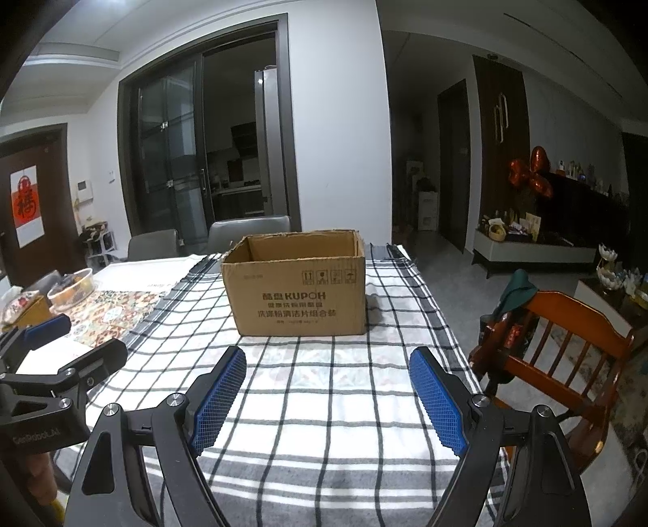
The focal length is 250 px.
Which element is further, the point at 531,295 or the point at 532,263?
the point at 532,263

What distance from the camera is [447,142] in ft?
8.964

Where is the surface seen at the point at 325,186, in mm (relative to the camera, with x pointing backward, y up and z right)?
(-1501, 584, -19)

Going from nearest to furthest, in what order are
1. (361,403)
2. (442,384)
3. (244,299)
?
(442,384) < (361,403) < (244,299)

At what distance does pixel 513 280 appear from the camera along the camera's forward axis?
448 mm

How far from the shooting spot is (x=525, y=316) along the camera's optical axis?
1.422ft

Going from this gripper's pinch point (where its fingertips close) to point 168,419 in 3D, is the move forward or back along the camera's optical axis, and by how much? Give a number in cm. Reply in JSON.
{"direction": "back", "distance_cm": 7.0}

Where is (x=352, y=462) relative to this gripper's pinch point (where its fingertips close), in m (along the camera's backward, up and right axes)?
(-0.097, -0.171, 0.027)

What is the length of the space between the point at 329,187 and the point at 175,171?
4.114 ft

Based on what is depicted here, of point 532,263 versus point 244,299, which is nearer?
point 244,299

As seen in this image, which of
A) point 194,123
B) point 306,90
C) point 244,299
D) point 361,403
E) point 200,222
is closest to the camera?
point 361,403

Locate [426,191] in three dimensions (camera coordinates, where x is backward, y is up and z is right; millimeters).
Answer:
(-3321, 1299, 1454)

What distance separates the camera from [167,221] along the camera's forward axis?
5.793ft

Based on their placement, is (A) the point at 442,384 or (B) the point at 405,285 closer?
(A) the point at 442,384

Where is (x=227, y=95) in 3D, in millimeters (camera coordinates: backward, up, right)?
(-2852, 2825, -1544)

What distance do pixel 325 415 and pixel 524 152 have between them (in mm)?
2939

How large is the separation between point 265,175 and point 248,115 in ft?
7.377

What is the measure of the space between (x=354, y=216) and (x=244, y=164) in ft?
9.626

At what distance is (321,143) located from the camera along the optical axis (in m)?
1.376

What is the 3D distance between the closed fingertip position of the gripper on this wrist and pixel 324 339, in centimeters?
31.3

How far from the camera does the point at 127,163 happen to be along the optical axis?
1455 mm

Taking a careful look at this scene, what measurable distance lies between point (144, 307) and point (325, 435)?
0.606 meters

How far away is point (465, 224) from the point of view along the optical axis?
8.498ft

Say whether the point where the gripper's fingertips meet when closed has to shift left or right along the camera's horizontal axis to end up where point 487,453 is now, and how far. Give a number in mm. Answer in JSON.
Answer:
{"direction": "right", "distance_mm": 46}

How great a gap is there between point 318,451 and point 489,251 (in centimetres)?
238.3

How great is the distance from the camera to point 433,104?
279.0 cm

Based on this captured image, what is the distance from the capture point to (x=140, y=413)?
0.060 meters
